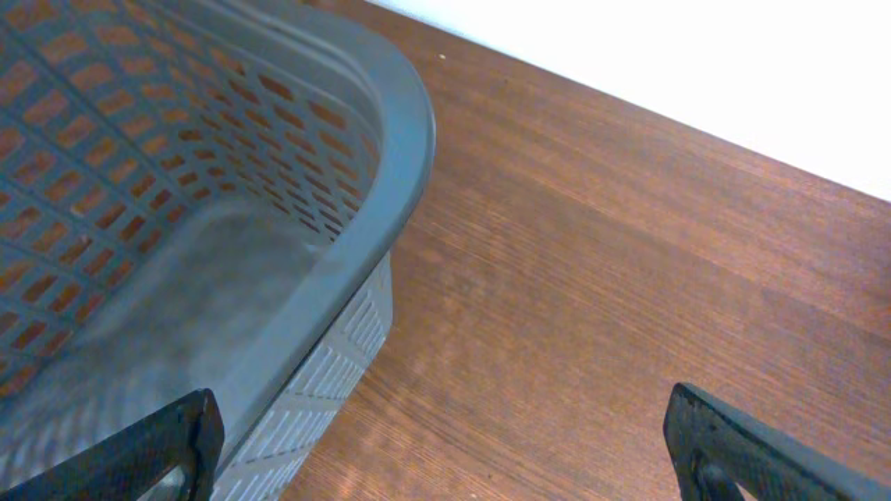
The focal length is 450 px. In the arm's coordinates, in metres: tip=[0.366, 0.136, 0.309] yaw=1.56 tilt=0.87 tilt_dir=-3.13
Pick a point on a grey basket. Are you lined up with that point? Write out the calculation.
Grey basket: pixel (404, 153)
Going straight down, the gripper lands at: (458, 441)
Offset right in the picture ≈ -0.017 m
Offset up in the picture ≈ 0.092 m
Picture right, in the arm's axes = (cos(yaw), sin(yaw)) = (cos(1.56), sin(1.56)) = (0.011, 1.000)
Picture up, in the arm's axes = (-sin(yaw), cos(yaw)) = (-1.000, 0.011)
Move = offset right × picture right + offset up × picture up = -0.017 × (0.011, 1.000) + 0.092 × (-1.000, 0.011) = (-0.092, -0.016) m
Target = tip + move = (0.366, 0.136) + (-0.092, -0.016) = (0.274, 0.120) m
Distance to move = √((-0.092)² + (-0.016)²) = 0.093 m
Lined up (within 0.02 m)? 0.093 ≥ 0.02, so no
